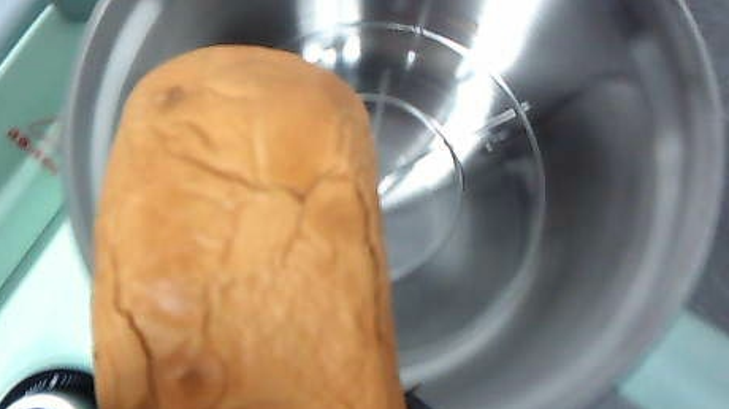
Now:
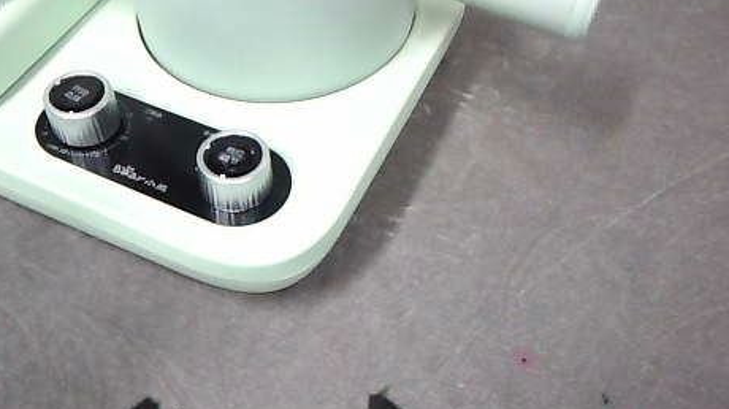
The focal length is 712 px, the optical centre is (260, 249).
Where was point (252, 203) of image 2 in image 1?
out of view
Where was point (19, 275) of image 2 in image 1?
out of view
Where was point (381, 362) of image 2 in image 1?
out of view
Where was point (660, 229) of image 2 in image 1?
out of view
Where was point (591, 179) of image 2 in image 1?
out of view
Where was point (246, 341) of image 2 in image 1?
out of view
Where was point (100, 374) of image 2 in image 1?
out of view
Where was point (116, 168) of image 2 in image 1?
out of view
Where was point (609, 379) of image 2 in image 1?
out of view
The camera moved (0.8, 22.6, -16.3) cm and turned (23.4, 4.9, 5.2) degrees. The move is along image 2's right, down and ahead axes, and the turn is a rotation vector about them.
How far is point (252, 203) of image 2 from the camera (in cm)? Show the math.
Same point in image 1: out of view, so can't triangulate
Depth ≈ 32.2 cm
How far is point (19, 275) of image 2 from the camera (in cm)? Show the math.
Same point in image 1: out of view, so can't triangulate
Depth ≈ 37.5 cm
